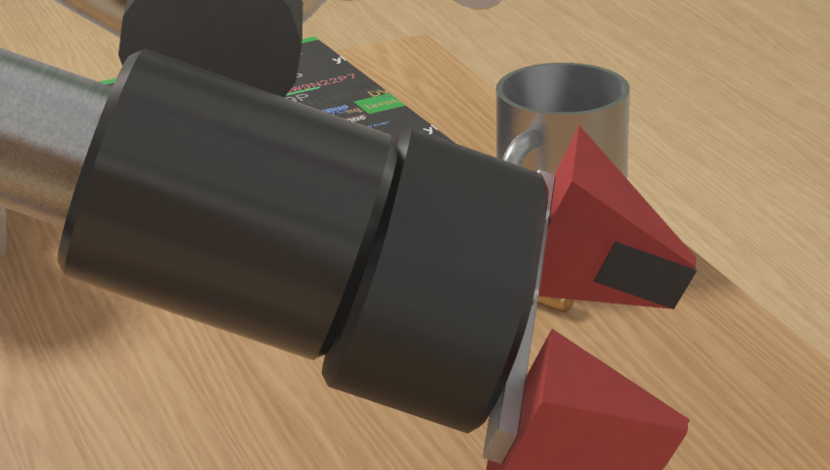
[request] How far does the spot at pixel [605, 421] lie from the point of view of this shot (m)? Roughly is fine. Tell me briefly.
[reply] 0.47m, roughly.
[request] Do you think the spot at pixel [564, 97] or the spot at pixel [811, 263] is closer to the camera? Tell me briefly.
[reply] The closer one is the spot at pixel [564, 97].
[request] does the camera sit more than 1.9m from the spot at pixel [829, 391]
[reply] no
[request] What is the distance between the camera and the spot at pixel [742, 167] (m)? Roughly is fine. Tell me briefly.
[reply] Maybe 2.76m.
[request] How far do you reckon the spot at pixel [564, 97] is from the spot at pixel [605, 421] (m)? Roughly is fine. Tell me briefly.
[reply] I'd say 0.50m.
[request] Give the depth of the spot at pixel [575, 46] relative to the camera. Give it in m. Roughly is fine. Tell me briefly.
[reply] 3.22m or so.
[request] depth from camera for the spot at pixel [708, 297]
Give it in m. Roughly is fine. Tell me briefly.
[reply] About 0.88m.
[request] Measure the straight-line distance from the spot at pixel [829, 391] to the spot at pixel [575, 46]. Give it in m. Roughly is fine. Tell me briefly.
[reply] About 2.45m, straight-line.
